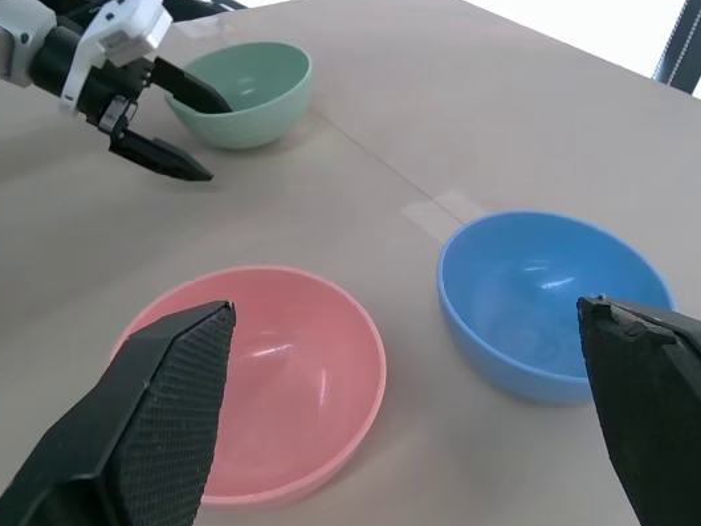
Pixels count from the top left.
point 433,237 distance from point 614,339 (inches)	12.3
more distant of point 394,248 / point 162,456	point 394,248
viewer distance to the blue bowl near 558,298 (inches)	13.6
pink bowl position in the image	264,379
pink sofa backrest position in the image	no pink sofa backrest visible
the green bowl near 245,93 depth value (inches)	19.8
